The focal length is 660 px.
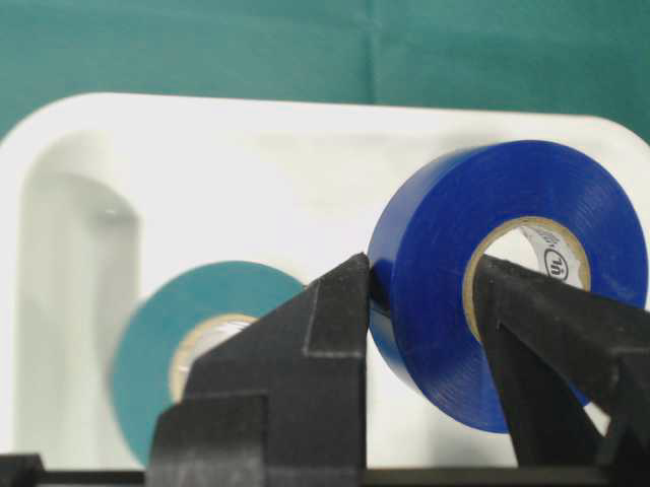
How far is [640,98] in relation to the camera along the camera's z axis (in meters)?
0.299

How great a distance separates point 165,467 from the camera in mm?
70

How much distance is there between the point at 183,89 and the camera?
238 mm

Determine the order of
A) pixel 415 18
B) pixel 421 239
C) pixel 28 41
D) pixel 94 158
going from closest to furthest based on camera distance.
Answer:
pixel 421 239 < pixel 94 158 < pixel 28 41 < pixel 415 18

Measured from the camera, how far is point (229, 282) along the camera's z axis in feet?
0.678

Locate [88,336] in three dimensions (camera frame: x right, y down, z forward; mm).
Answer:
(-73, 26, 206)

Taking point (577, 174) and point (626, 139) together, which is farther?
point (626, 139)

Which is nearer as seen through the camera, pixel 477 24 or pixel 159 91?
pixel 159 91

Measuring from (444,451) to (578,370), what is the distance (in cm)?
14.3

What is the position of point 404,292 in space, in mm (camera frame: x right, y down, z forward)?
(19, 9, 153)

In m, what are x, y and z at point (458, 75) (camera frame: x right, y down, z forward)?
(0.057, -0.074, 0.273)

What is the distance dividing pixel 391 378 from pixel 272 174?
0.084 m

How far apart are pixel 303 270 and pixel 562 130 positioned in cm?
10.7

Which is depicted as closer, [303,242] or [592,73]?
[303,242]

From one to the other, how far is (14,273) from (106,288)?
45 mm

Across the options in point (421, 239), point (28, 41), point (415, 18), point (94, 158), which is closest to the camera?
point (421, 239)

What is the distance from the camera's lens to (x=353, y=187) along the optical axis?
22.7cm

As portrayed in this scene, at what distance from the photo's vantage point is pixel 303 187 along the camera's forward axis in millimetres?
223

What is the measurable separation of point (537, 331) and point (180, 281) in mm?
119

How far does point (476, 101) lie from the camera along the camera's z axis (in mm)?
273

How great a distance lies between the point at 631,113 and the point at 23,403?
0.270 metres

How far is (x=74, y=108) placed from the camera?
18.1 cm

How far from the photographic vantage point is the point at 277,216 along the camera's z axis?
233mm
